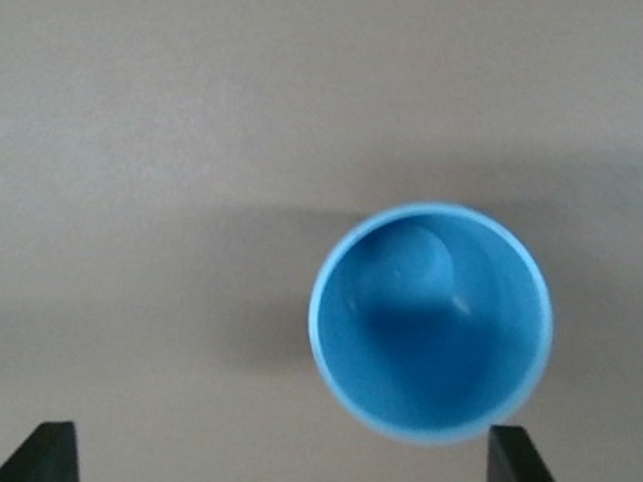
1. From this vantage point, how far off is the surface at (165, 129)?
33.8 cm.
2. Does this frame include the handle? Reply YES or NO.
NO.
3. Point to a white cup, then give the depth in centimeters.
Not in view.
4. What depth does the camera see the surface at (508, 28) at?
33.2 cm.
